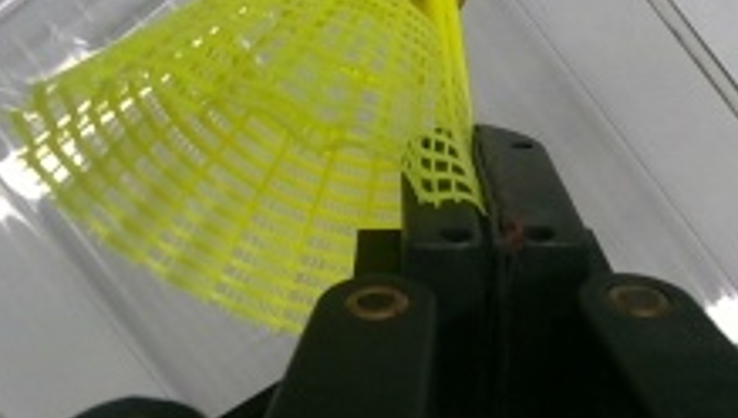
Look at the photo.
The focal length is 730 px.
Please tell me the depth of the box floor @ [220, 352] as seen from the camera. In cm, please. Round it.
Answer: 22 centimetres, roughly.
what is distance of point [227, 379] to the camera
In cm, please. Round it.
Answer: Approximately 22 centimetres.
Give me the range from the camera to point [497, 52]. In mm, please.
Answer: Around 215 millimetres.
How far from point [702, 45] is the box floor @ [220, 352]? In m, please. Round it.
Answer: 0.17 metres or so.
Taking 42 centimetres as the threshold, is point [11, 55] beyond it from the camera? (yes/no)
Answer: no
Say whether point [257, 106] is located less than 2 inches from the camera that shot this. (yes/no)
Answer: no
